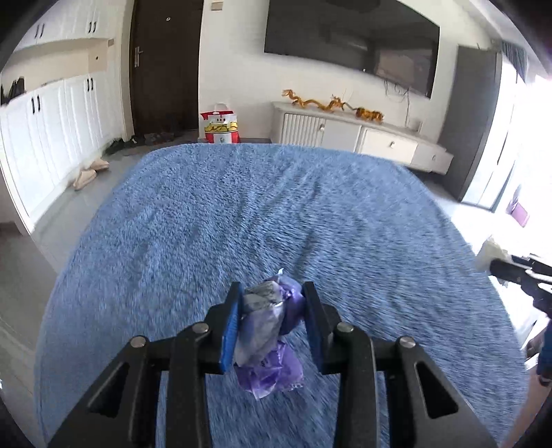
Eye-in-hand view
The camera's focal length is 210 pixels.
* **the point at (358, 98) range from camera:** 1.405 metres
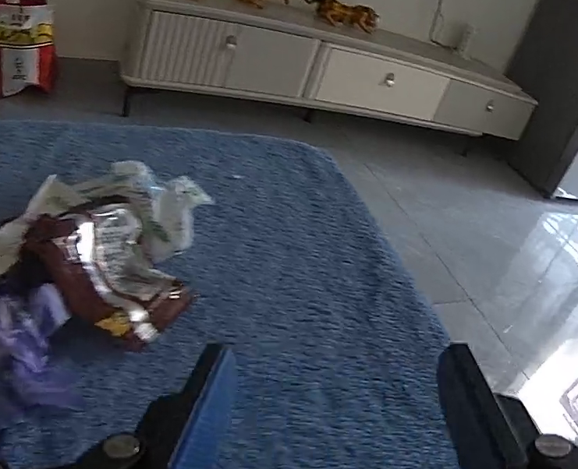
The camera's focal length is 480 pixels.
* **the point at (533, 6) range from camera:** 2.011 metres
